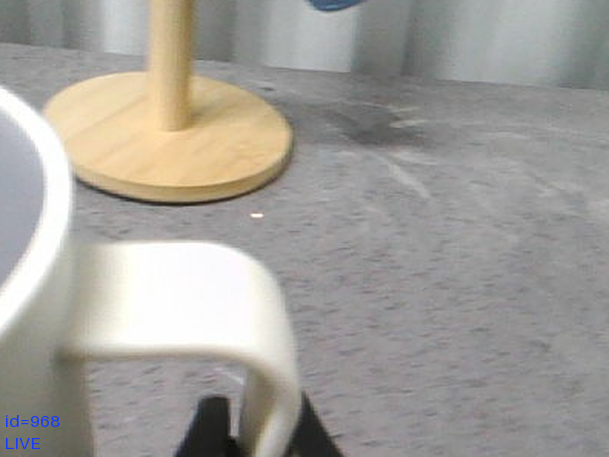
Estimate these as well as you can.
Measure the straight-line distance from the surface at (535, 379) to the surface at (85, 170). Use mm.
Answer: 209
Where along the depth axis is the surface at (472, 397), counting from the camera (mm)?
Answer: 261
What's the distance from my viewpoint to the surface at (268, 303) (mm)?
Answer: 88
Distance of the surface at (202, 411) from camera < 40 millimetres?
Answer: no
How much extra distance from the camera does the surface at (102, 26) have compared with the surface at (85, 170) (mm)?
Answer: 174
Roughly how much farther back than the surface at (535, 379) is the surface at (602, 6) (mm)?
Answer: 274
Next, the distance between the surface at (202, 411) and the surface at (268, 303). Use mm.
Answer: 25
